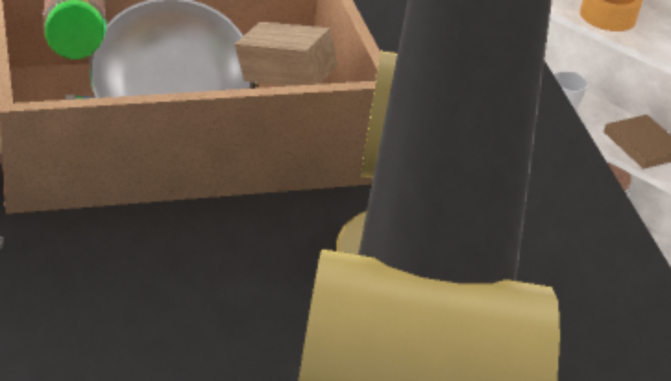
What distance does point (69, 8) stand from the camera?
1.205m

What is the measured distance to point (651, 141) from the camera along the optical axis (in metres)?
2.355

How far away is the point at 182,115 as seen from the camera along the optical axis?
1.160 m

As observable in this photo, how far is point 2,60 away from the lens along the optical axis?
116.8 centimetres

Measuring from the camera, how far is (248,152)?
3.969 feet

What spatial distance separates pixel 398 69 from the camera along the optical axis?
70.2cm

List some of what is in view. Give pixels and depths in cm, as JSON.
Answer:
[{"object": "block", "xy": [287, 54], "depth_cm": 122.2}]

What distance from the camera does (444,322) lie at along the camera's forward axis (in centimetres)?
59.1
